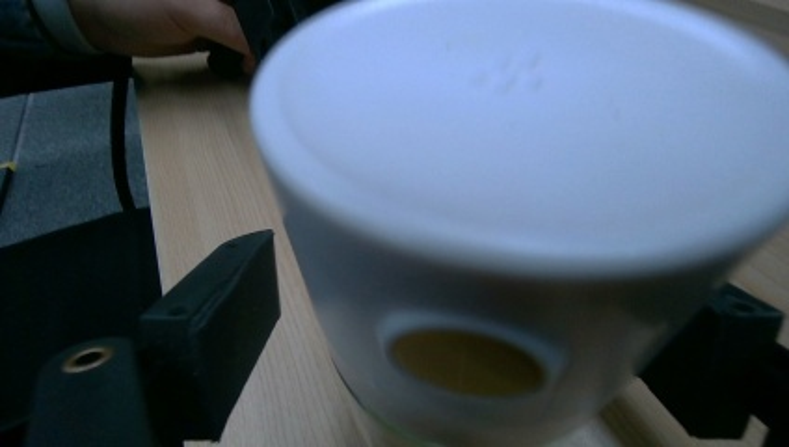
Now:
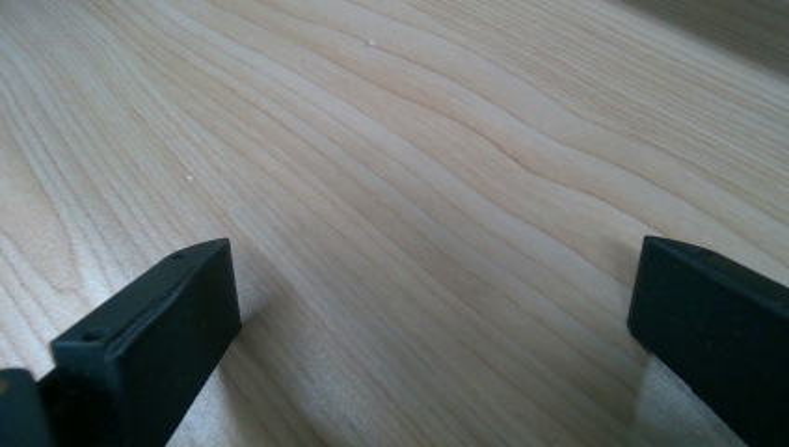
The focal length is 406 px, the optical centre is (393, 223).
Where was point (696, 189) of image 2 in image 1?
out of view
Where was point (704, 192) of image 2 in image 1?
out of view
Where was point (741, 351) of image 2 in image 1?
on the gripper
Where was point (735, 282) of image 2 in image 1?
on the gripper
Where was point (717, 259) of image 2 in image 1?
on the gripper
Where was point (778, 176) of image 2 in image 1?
out of view
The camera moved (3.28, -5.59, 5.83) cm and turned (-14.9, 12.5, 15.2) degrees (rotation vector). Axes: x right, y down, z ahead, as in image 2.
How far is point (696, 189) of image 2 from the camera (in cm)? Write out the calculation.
Match in image 1: out of view, so can't triangulate
Estimated depth ≈ 11.1 cm
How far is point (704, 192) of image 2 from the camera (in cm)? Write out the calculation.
Match in image 1: out of view, so can't triangulate
Estimated depth ≈ 11.1 cm
